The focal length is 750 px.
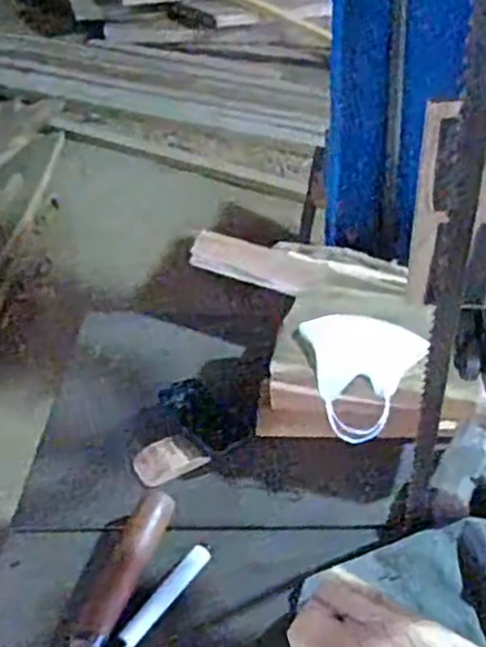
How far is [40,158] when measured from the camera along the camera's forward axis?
2317mm

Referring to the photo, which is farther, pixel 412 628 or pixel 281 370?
pixel 281 370

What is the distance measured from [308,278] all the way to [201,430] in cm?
21.6

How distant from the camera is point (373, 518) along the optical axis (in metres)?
0.651

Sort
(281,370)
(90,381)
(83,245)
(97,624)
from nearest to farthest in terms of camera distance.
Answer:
(97,624)
(281,370)
(90,381)
(83,245)

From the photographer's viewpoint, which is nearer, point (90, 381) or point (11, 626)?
point (11, 626)

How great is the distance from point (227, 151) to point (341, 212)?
5.597ft

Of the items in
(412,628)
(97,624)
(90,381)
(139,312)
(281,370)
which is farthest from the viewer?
(139,312)

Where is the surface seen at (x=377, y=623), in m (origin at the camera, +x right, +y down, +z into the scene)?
(0.102, 0.230, 0.549)

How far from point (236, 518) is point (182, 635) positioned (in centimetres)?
12.1

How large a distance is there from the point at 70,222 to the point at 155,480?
1.668 metres

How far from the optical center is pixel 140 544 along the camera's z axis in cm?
65.4

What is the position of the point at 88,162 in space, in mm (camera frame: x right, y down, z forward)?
(-445, -470, 2393)

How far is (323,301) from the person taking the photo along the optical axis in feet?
2.683

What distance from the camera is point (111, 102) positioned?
9.259 feet

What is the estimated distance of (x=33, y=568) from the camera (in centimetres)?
65.5

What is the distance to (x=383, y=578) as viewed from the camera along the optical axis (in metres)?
0.624

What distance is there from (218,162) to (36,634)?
2081 millimetres

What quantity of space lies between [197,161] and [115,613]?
2.064 meters

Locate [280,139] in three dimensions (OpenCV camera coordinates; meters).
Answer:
(0.138, -0.614, 2.610)

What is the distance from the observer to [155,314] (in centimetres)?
94.7

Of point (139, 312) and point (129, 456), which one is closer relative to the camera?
point (129, 456)

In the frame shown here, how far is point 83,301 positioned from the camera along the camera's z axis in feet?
6.965
